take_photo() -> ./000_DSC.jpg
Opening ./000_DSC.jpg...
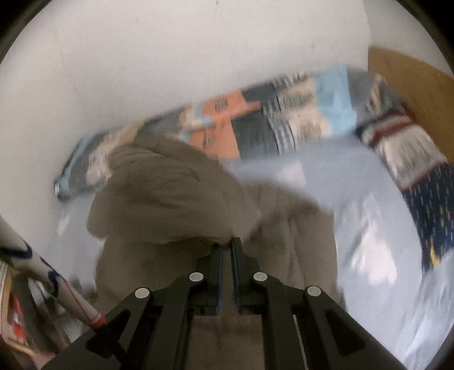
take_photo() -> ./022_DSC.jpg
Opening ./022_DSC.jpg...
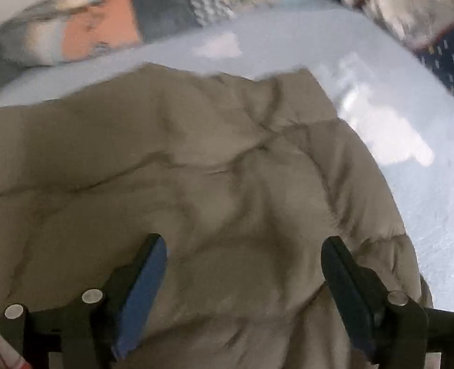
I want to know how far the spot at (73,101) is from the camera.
17.6cm

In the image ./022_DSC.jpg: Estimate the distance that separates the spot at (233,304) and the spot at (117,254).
5.7cm

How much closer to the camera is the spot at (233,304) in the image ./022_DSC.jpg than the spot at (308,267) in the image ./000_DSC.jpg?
11.4cm

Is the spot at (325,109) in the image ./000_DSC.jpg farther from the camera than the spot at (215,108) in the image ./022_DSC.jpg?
yes

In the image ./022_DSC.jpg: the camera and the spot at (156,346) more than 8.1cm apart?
yes

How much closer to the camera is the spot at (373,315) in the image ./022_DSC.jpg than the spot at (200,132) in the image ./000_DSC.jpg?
49.8cm

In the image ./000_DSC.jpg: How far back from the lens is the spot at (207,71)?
75.2cm

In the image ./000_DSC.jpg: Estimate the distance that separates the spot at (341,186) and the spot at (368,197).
8.5cm

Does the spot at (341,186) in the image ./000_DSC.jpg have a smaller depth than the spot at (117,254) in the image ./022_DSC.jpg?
no

